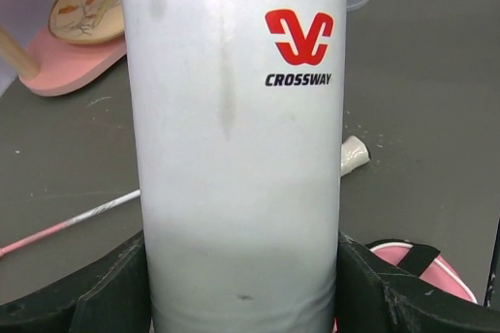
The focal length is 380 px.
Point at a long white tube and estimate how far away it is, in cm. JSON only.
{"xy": [234, 39], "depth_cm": 8.1}
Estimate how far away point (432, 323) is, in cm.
6.4
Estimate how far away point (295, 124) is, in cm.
8.9
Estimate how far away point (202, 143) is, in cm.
8.8
